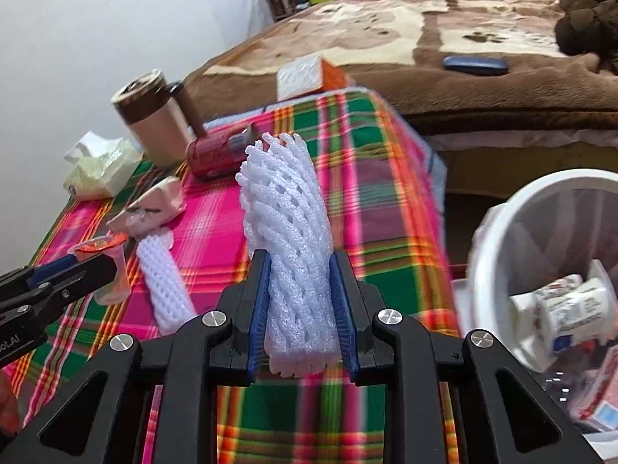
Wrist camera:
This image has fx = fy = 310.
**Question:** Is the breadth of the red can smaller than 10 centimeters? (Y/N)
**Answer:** Y

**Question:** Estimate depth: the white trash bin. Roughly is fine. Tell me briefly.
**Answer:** The z-distance from the camera to the white trash bin is 23 centimeters.

